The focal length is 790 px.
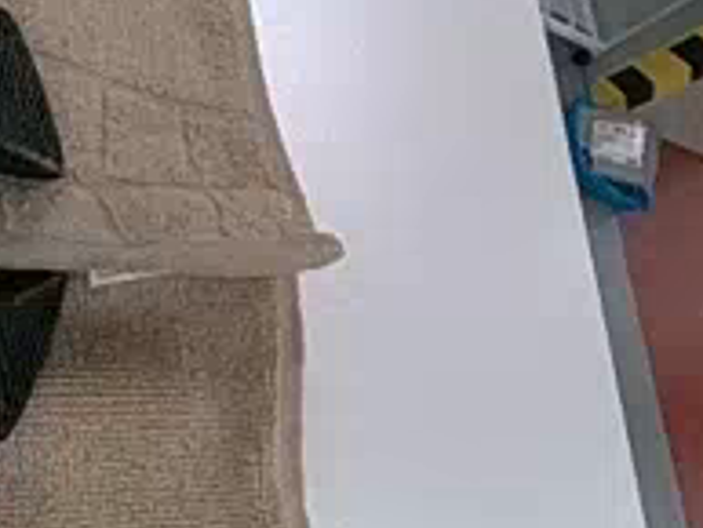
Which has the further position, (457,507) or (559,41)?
(559,41)

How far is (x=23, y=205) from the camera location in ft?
0.636

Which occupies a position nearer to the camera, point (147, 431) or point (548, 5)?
point (147, 431)

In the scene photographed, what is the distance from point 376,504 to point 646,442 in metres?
1.857

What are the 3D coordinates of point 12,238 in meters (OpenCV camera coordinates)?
(-0.081, -0.006, 0.187)

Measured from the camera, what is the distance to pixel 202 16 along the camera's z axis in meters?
0.263

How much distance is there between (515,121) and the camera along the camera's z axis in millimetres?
398

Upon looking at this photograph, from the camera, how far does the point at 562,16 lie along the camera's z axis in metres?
2.118

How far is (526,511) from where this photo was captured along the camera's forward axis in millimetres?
323

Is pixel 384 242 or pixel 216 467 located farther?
pixel 384 242

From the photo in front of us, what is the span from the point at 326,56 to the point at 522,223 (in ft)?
0.414

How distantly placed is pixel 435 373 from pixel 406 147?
0.096 meters

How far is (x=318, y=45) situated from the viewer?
319 mm

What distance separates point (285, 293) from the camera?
259mm

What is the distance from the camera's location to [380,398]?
289 mm

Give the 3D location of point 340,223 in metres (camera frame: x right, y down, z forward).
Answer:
(-0.004, -0.015, 0.299)

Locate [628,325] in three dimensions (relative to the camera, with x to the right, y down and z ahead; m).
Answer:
(0.707, 0.156, 2.050)

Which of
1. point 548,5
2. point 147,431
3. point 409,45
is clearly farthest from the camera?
point 548,5

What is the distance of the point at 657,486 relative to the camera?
193.3 cm

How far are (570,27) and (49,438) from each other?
7.046 feet

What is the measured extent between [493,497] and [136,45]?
8.34 inches

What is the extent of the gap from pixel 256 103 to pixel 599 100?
2152 mm

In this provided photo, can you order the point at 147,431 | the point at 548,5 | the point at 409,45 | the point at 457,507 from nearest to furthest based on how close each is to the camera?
the point at 147,431
the point at 457,507
the point at 409,45
the point at 548,5
